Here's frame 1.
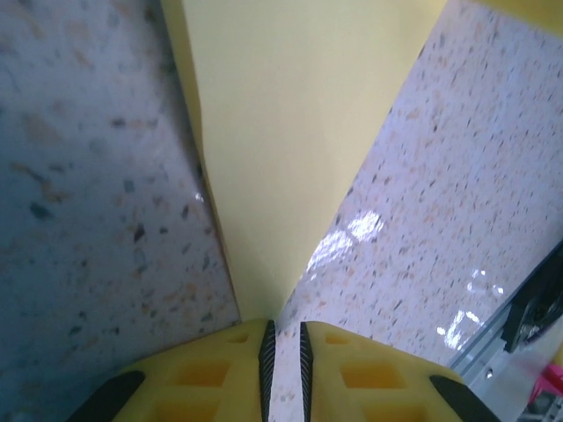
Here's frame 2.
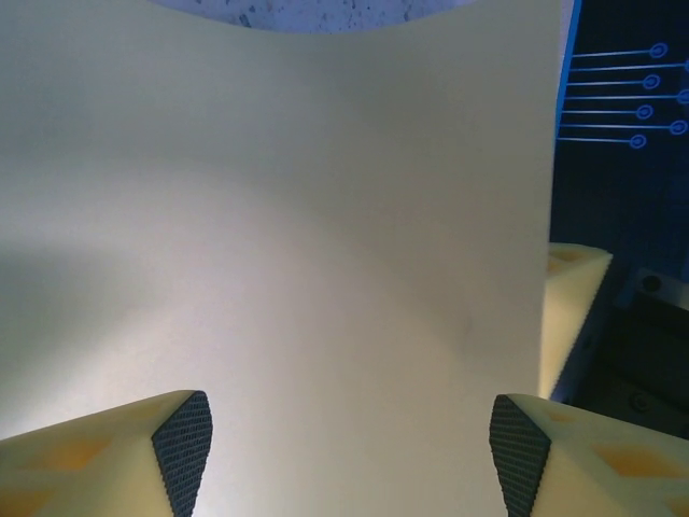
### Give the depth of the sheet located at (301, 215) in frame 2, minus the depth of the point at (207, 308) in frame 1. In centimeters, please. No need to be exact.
7 centimeters

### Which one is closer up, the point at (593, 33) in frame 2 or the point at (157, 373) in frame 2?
the point at (157, 373) in frame 2

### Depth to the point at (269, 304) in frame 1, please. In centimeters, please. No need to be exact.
9 centimeters

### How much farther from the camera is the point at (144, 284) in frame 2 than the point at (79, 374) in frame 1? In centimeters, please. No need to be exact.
5 centimeters

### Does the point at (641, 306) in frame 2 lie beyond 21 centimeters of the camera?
no

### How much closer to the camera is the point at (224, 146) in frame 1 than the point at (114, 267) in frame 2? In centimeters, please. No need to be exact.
4 centimeters

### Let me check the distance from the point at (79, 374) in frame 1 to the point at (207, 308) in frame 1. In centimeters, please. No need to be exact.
3 centimeters

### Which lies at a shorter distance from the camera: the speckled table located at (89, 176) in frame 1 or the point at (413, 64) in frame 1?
the speckled table located at (89, 176) in frame 1

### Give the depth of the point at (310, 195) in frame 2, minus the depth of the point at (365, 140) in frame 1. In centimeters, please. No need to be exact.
6 centimeters

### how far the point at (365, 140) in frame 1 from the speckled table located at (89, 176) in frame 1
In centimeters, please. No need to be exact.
6 centimeters

